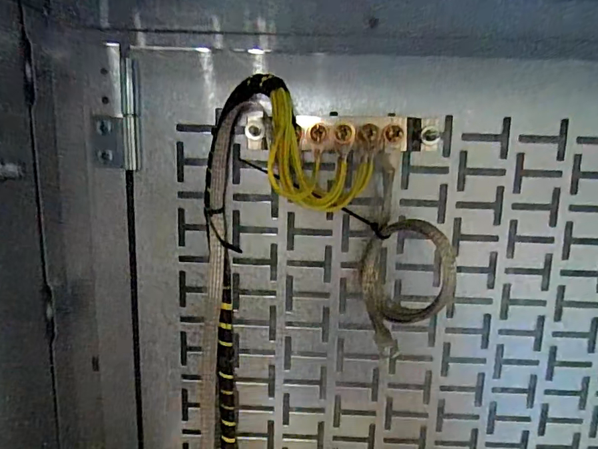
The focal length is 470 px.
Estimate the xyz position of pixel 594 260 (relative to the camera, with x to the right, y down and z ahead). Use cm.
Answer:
(22.5, 2.7, 36.0)

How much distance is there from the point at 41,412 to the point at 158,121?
28.1 cm

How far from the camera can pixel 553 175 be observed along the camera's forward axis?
35.2cm

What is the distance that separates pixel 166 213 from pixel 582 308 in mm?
330

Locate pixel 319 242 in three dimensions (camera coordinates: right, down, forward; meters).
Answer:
(0.016, 0.014, 0.364)

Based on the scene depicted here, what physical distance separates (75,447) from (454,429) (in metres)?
0.332

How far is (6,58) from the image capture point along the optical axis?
34.8 cm

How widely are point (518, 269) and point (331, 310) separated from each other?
0.146 metres

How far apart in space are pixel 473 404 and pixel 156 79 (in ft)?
1.159

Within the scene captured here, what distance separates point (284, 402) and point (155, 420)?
11.1 centimetres

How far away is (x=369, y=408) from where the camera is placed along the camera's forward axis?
1.267 feet

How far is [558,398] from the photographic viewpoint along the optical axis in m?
0.379

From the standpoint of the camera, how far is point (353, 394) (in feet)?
1.263

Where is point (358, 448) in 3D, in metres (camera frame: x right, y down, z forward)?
(0.050, 0.187, 0.394)

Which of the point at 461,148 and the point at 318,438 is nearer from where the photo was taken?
the point at 461,148

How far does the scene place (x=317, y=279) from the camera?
368 mm

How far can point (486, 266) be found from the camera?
0.363m

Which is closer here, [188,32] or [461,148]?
[461,148]

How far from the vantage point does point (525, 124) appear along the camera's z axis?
34.5cm

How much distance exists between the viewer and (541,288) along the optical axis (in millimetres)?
365
